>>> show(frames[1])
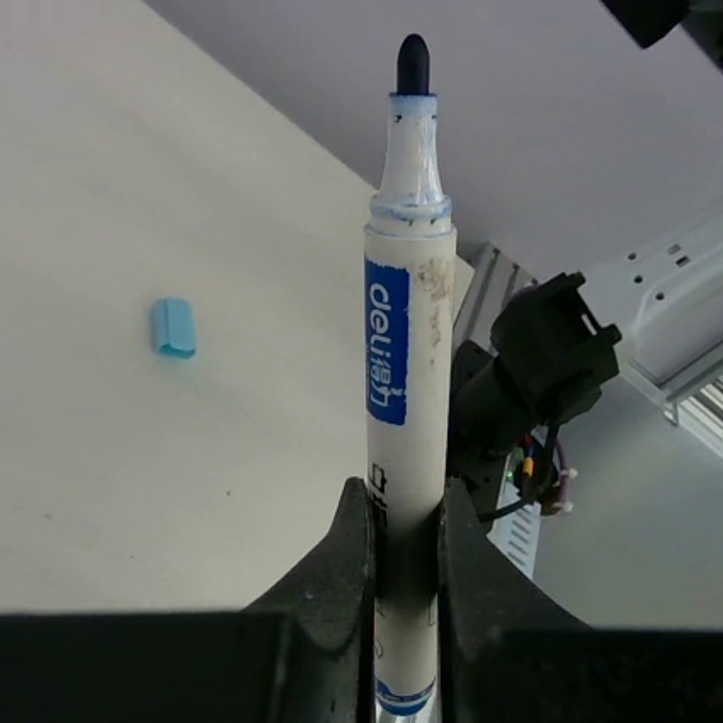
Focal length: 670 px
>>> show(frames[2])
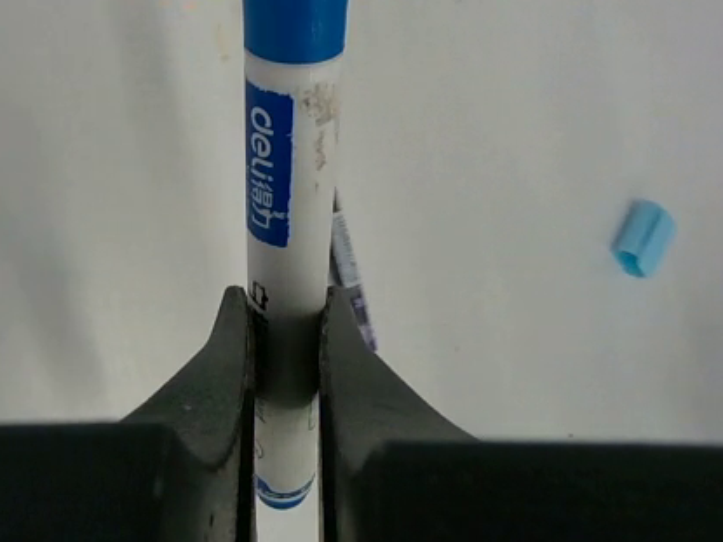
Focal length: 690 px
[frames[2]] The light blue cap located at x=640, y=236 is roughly 27 mm across.
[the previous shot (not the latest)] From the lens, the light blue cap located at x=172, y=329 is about 418 mm away.
